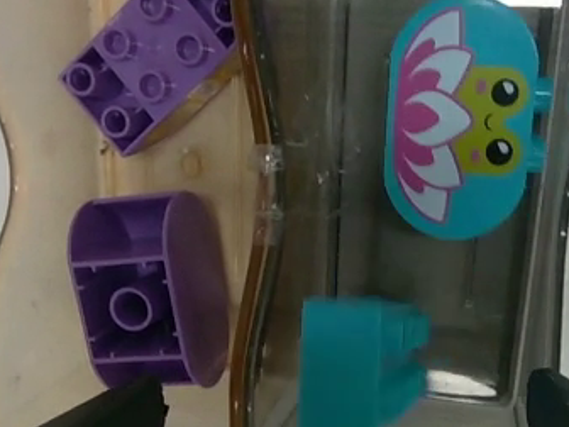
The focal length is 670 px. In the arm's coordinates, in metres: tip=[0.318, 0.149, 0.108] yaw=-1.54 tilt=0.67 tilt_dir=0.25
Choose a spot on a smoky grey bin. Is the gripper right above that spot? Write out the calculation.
Smoky grey bin: at (331, 109)
Spot straight below the gripper: (361, 357)
Gap right in the picture: about -0.020 m
Gap up in the picture: about 0.064 m
Picture right, in the arm's axes = (cos(yaw), sin(yaw)) = (cos(-1.54), sin(-1.54)) = (0.031, -1.000)
Picture up, in the arm's axes = (-sin(yaw), cos(yaw)) = (1.000, 0.031)
Move = gap right * picture right + gap up * picture up = -0.020 * (0.031, -1.000) + 0.064 * (1.000, 0.031) = (0.063, 0.022) m
Goal = tip + move = (0.318, 0.149) + (0.063, 0.022) = (0.381, 0.171) m
Distance to move = sqrt(0.063^2 + 0.022^2) = 0.067 m
Lined up (within 0.02 m)? 0.067 >= 0.02, so no
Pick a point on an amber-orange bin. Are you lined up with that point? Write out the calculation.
Amber-orange bin: at (34, 177)
Spot straight below the gripper: (361, 357)
Gap right in the picture: about -0.102 m
Gap up in the picture: about 0.044 m
Picture right, in the arm's axes = (cos(yaw), sin(yaw)) = (cos(-1.54), sin(-1.54)) = (0.031, -1.000)
Picture up, in the arm's axes = (-sin(yaw), cos(yaw)) = (1.000, 0.031)
Move = gap right * picture right + gap up * picture up = -0.102 * (0.031, -1.000) + 0.044 * (1.000, 0.031) = (0.041, 0.103) m
Goal = tip + move = (0.318, 0.149) + (0.041, 0.103) = (0.359, 0.252) m
Distance to move = sqrt(0.041^2 + 0.103^2) = 0.111 m
Lined up (within 0.02 m)? 0.111 >= 0.02, so no
